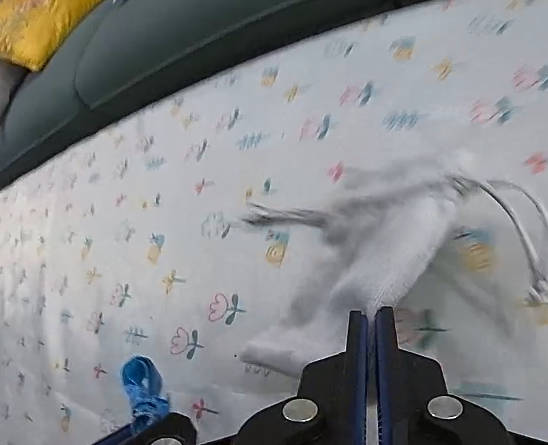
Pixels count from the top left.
| 3D distance between the spot at column 408, row 122 and the spot at column 283, row 57 (m) | 0.130 |
| point-to-point distance the spot at column 364, row 365–the spot at column 40, row 39 (m) | 1.276 |
| the spot at column 40, row 39 camera distance (m) | 1.018 |
| closer to viewer the spot at column 122, row 141 vs the spot at column 488, row 198 | spot at column 488, row 198 |
| camera range to the spot at column 364, row 365 (m) | 0.098 |
| the spot at column 340, row 55 depth beyond the spot at column 408, row 122 (m) | 0.058 |
| spatial distance the spot at column 340, row 55 to the spot at column 488, row 198 (m) | 0.147 |
